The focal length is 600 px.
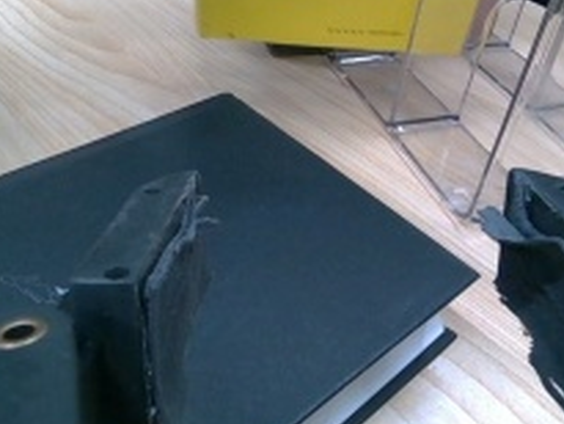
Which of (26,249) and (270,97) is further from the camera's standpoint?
(270,97)

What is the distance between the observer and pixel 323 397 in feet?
0.557

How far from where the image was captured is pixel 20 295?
189 mm

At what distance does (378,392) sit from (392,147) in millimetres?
151

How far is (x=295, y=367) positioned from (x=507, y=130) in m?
0.136

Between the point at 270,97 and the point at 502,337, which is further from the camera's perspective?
the point at 270,97

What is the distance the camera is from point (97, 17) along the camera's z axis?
405mm

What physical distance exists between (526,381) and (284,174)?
0.120 m

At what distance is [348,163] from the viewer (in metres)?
0.311

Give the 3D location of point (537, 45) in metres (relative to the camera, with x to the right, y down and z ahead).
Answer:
(0.097, -0.063, 0.219)

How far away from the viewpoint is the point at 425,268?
0.682 ft

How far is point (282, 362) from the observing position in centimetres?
17.7

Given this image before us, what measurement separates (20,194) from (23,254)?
0.031m

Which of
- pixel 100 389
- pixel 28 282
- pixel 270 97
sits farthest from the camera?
pixel 270 97

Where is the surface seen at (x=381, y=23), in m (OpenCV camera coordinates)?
(0.057, -0.108, 0.335)

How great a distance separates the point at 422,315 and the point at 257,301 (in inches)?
2.09

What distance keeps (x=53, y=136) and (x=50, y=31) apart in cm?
11.7

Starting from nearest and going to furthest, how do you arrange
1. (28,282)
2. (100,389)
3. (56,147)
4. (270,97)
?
1. (100,389)
2. (28,282)
3. (56,147)
4. (270,97)

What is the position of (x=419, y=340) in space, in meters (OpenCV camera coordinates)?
(0.051, 0.047, 0.223)

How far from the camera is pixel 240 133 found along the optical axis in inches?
10.13

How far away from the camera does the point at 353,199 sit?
0.758 ft

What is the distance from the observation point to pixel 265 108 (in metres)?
0.342
